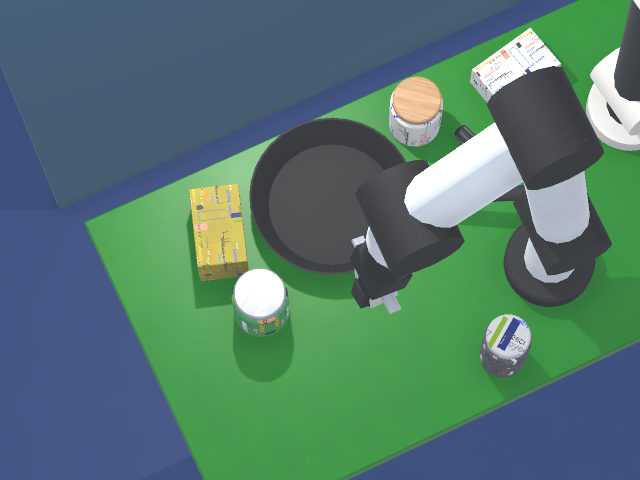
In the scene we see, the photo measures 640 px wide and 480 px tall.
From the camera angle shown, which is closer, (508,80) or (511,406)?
(508,80)

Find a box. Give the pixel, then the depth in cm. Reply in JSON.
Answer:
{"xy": [512, 63], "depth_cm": 304.4}

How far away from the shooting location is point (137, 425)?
151.81 inches

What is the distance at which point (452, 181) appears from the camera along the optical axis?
95.55 inches

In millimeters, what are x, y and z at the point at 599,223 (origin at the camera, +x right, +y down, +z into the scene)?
(378, -22, 2790)

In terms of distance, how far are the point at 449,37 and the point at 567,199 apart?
1.57m

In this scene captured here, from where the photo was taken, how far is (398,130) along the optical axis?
9.903 ft

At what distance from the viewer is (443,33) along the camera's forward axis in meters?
4.06

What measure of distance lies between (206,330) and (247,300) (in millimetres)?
119

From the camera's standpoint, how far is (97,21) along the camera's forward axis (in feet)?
10.80

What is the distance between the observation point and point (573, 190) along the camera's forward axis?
8.316 feet

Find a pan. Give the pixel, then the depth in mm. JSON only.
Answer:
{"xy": [320, 191], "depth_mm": 3038}

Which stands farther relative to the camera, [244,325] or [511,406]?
[511,406]

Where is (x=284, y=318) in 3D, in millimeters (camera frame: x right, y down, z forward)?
(-51, 112, 2945)

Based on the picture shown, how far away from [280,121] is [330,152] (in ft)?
3.24

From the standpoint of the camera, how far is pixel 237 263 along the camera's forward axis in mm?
2939

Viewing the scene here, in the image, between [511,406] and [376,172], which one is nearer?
[376,172]

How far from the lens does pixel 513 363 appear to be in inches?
113.22

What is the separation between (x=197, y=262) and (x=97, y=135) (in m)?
0.85
